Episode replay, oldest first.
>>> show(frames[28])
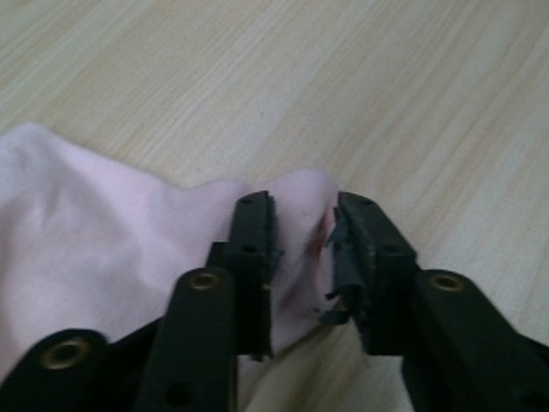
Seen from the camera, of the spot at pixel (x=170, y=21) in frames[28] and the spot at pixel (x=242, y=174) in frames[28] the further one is the spot at pixel (x=170, y=21) in frames[28].
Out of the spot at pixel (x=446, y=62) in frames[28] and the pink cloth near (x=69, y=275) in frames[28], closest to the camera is the pink cloth near (x=69, y=275) in frames[28].
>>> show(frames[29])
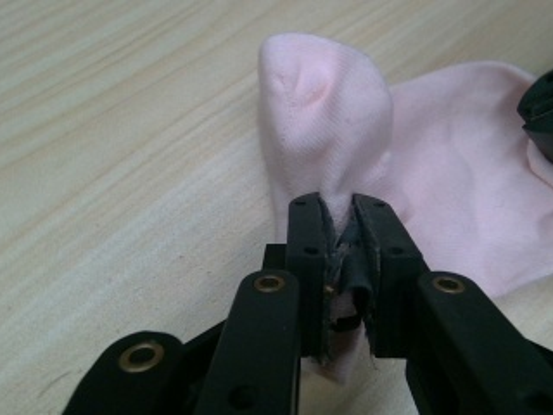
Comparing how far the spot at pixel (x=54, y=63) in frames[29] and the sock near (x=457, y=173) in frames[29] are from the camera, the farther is the spot at pixel (x=54, y=63) in frames[29].
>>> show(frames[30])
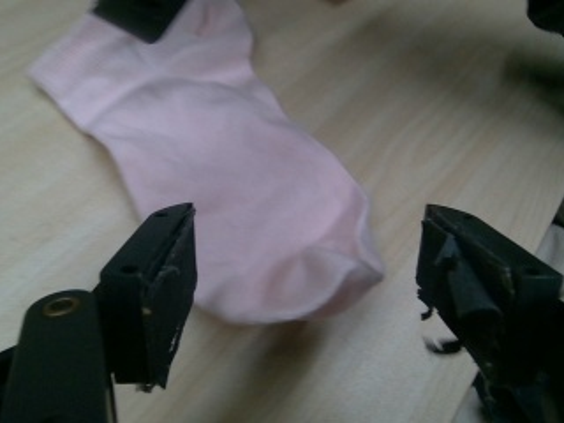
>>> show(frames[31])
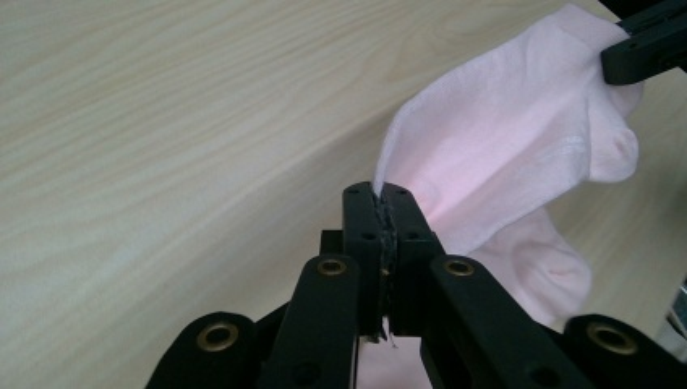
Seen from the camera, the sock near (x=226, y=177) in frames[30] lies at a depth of 15.4 cm.
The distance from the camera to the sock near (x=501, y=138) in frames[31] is 15.4 cm.
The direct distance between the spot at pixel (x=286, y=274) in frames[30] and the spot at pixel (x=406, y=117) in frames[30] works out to 10.4 cm.
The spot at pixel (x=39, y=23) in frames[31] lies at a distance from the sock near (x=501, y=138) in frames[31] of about 27.3 cm.
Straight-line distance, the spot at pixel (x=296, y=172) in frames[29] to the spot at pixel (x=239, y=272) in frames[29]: 3.7 cm.
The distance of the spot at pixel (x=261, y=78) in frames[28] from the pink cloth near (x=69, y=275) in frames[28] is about 9.5 cm.
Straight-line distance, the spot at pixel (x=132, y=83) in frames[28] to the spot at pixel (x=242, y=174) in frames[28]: 6.1 cm.
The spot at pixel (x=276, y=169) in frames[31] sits 20.8 cm from the camera.
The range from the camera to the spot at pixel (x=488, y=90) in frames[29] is 11.4 cm.
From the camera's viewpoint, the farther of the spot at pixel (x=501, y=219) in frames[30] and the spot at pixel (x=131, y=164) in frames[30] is the spot at pixel (x=501, y=219) in frames[30].
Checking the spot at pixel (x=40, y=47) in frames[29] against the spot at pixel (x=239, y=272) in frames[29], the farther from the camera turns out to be the spot at pixel (x=40, y=47) in frames[29].
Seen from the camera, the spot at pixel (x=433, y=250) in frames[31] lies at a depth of 8.2 cm.
